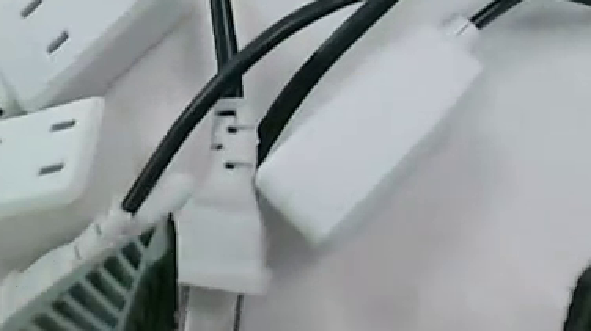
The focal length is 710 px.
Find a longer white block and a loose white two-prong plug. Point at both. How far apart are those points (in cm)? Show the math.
Longer white block: at (365, 134), depth ≈ 14.4 cm
Loose white two-prong plug: at (227, 228), depth ≈ 14.8 cm
Offset in the image plane ≈ 3.4 cm
Depth offset = 14.8 - 14.4 = 0.4 cm
Distance = sqrt(offset in the image plane^2 + depth offset^2) = sqrt(3.4^2 + 0.4^2) = 3.4 cm
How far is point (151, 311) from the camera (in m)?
0.11
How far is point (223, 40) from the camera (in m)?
0.17
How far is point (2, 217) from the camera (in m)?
0.17
